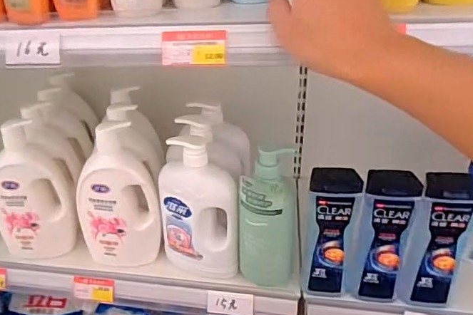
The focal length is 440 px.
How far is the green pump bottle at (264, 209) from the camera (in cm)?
63.7
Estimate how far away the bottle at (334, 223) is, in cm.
61.9
